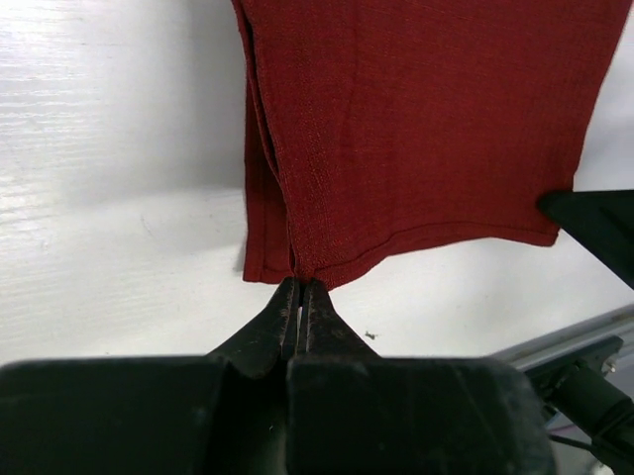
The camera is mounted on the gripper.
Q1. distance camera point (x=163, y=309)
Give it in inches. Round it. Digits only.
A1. 8

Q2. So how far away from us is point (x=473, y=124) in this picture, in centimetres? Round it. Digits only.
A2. 23

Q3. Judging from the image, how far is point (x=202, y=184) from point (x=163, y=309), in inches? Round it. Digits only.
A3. 3

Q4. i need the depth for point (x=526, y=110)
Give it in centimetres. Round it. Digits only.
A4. 24

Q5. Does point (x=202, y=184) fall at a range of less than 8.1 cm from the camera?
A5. no

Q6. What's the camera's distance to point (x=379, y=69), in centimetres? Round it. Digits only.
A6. 19

